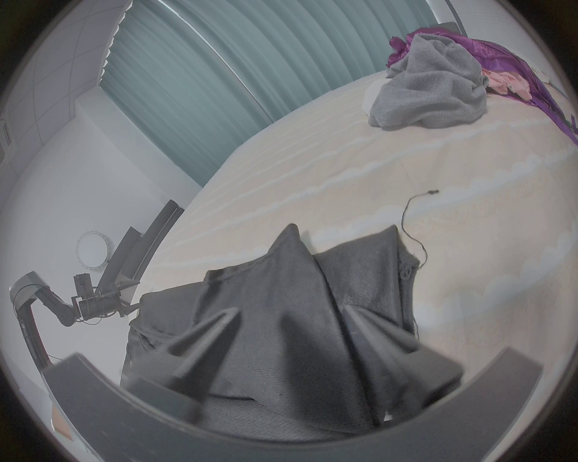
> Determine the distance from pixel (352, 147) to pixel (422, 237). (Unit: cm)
Best guess: 17.2 cm.
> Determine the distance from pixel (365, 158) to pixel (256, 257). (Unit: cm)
Best guess: 17.8 cm.
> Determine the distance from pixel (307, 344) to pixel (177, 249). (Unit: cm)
Best guess: 47.4 cm.
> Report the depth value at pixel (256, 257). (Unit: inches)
I'd estimate 6.9 in.
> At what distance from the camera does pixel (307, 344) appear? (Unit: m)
0.086 m.
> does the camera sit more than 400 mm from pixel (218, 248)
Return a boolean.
False
